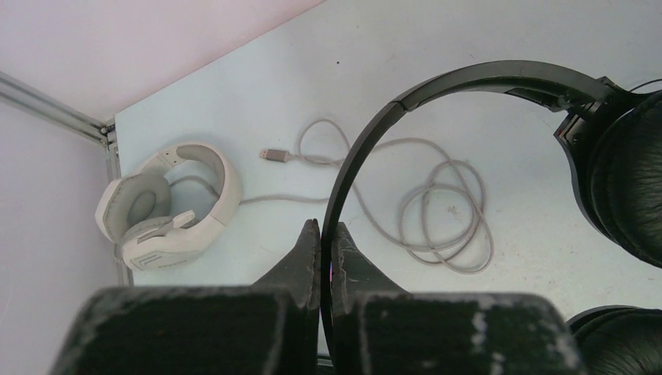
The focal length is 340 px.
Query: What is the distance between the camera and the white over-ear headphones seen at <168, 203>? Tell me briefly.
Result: The white over-ear headphones seen at <168, 203> sits about 549 mm away.
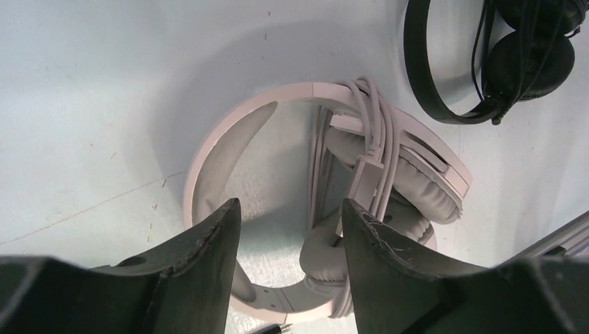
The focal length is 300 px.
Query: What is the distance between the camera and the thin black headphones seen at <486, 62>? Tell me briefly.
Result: The thin black headphones seen at <486, 62> sits about 302 mm away.
